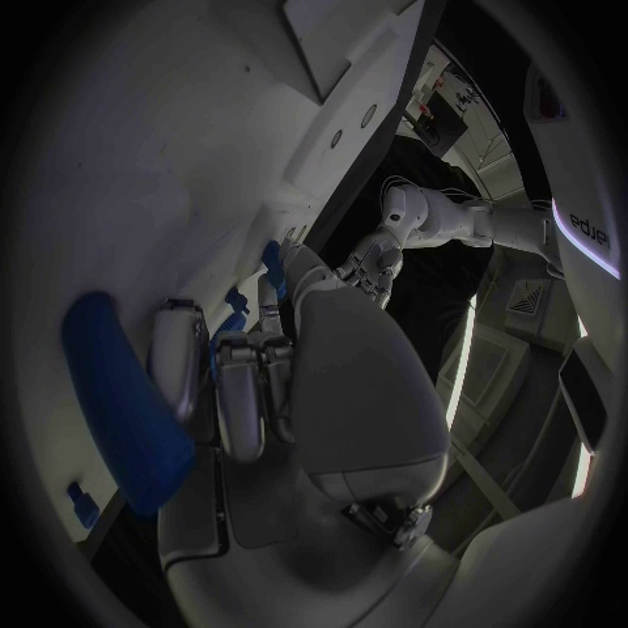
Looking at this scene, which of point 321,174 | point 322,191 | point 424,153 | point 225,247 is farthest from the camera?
point 424,153

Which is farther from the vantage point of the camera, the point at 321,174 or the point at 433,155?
the point at 433,155

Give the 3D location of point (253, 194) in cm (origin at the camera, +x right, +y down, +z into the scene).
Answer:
(-3.0, -5.2, 8.5)

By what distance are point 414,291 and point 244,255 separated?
1199mm

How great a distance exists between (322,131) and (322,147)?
0.039 ft

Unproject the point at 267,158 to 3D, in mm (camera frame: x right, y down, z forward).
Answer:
(-21, -62, 74)

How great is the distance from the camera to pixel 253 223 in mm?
106

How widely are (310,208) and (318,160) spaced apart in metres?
0.08

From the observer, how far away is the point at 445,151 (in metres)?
0.95

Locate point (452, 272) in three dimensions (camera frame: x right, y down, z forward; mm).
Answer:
(1052, -240, 1030)

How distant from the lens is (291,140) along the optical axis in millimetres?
78

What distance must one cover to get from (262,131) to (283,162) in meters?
0.03

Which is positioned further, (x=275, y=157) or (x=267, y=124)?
(x=275, y=157)

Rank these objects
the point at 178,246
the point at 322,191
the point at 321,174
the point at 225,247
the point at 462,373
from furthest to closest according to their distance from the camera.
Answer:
1. the point at 462,373
2. the point at 322,191
3. the point at 321,174
4. the point at 225,247
5. the point at 178,246

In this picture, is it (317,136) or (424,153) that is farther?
(424,153)

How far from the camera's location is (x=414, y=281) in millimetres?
1042

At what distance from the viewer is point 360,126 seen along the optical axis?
4.57 inches

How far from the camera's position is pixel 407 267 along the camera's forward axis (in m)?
1.03

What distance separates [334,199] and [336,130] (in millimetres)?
217

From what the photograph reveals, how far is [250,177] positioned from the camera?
74 millimetres

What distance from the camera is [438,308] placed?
1069 mm

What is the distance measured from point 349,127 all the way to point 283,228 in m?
0.09

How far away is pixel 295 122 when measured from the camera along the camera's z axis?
69mm
